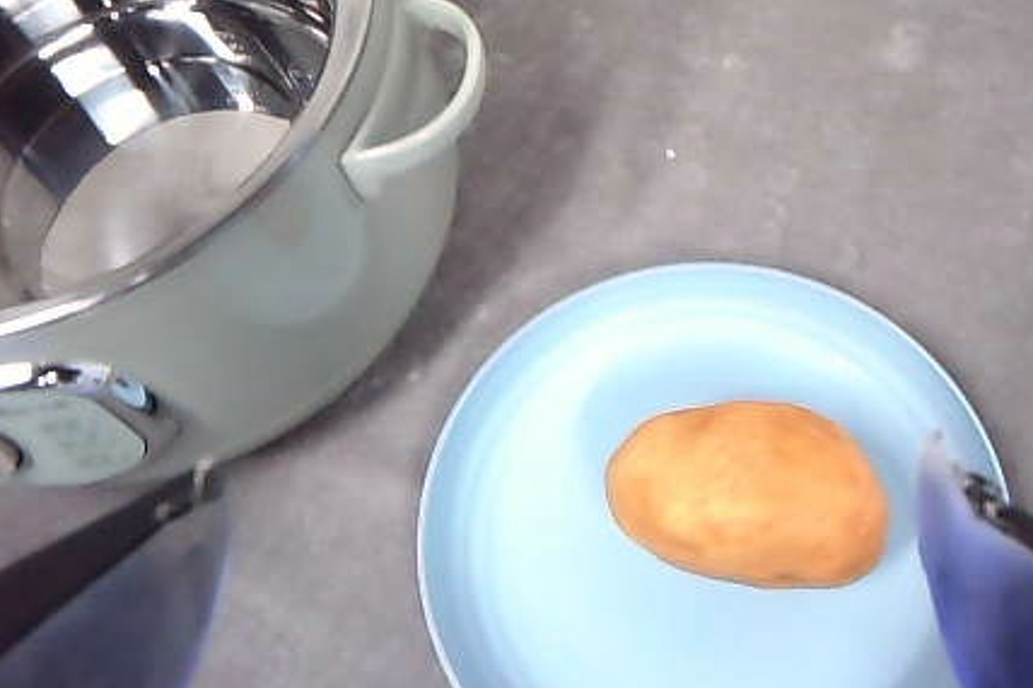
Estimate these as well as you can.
open gripper how much for the orange-brown potato @ x=744, y=491? Report lengths in m. Reply in plain English.
0.057 m wide.
How long is it, the orange-brown potato @ x=744, y=491? Report lengths in m. Reply in plain English.
Around 0.087 m, longest side.
